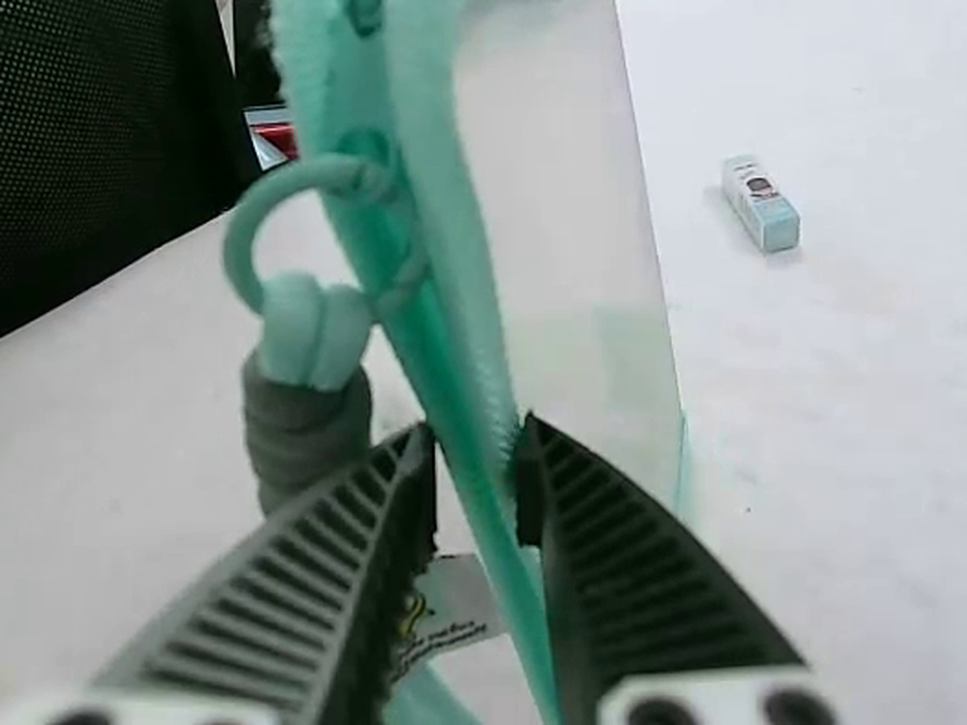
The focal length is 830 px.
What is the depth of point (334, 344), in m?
0.116
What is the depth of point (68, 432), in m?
0.372
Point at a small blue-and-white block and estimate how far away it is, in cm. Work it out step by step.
Position in the image: (758, 202)
Opposite edges: (739, 217), (778, 191)
Apparent size = sqrt((778 - 739)^2 + (217 - 191)^2) = 47 px
Real size: about 2.1 cm
Depth = focal length * real size / apparent size = 830 * 2.1 / 47 = 37.1 cm
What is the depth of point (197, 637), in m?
0.088
